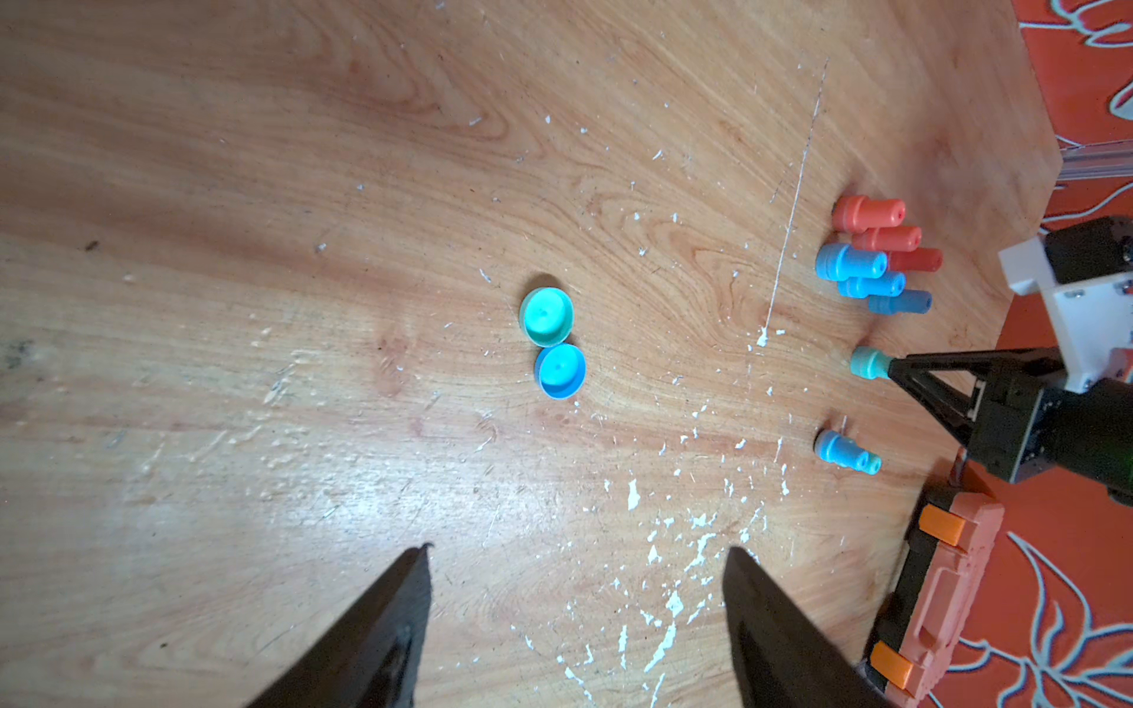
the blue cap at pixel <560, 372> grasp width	2.8 centimetres
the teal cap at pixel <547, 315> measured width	2.7 centimetres
